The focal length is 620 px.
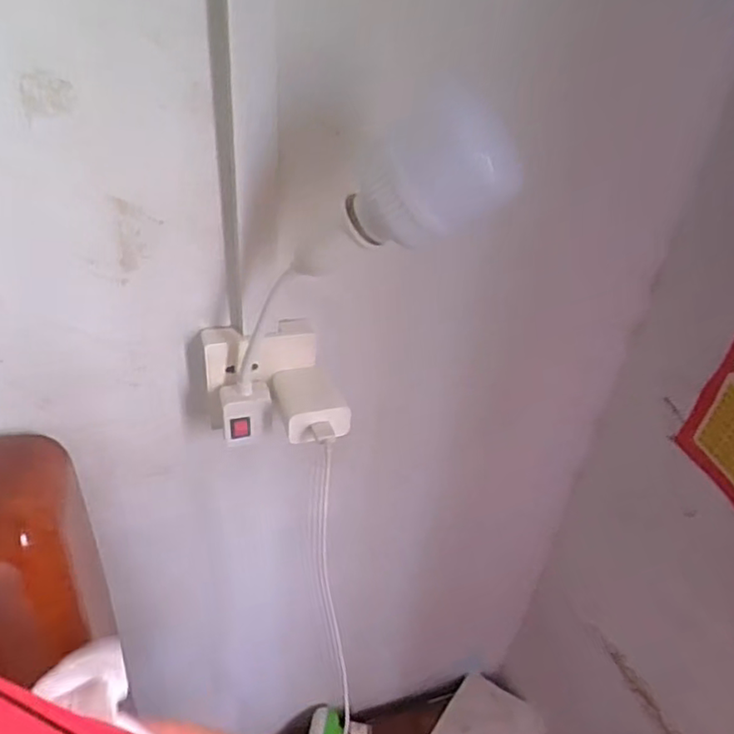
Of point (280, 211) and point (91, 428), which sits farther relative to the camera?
point (91, 428)

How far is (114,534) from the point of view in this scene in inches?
22.20

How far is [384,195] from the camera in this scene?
32.0 centimetres

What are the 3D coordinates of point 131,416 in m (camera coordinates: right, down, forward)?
(-0.189, 0.040, 0.498)

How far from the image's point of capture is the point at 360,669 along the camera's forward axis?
90.7 cm

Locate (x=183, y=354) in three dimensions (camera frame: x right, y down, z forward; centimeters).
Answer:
(-14.1, -0.9, 47.6)

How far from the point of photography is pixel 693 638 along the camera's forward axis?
586mm

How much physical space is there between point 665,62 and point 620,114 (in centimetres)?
5.2

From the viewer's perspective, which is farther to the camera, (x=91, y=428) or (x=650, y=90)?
(x=650, y=90)

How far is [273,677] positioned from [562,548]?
0.41 metres

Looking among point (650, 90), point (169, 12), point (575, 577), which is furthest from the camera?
point (575, 577)

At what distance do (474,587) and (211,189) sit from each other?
2.207 ft

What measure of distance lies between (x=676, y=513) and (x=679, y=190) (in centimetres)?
29.6

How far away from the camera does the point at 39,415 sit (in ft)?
1.54

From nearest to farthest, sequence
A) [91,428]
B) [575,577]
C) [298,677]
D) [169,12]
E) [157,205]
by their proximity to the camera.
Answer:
[169,12], [157,205], [91,428], [575,577], [298,677]

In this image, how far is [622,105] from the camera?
56.2 centimetres

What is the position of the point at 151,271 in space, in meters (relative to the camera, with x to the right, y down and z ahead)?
(-0.149, -0.066, 0.428)

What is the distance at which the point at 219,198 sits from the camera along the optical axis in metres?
0.41

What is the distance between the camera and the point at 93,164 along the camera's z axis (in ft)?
1.24

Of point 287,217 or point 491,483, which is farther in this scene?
point 491,483

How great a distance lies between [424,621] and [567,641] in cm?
20.4

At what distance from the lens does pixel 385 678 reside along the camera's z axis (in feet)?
2.99

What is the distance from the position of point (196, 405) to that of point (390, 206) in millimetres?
267
